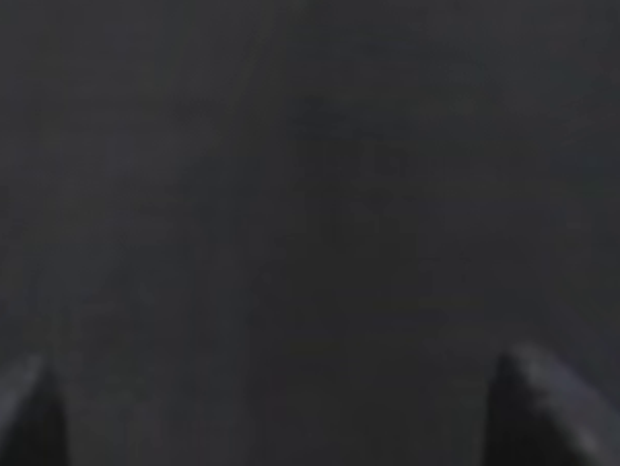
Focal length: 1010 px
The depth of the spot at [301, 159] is 30.7 cm.
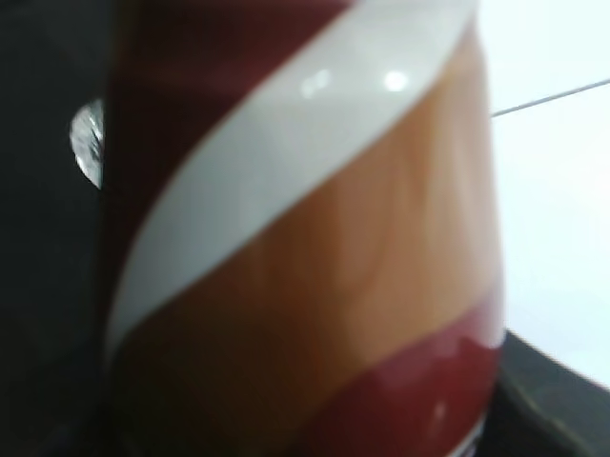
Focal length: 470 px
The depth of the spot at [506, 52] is 29.6 cm.
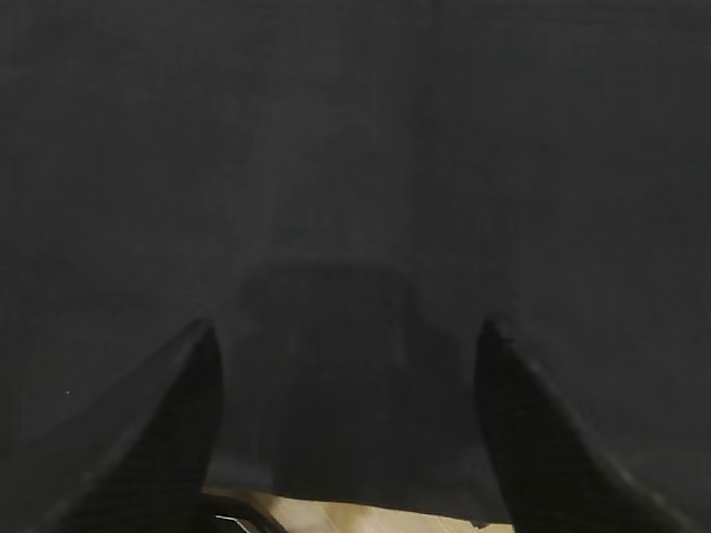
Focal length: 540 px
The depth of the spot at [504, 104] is 26.2 cm.
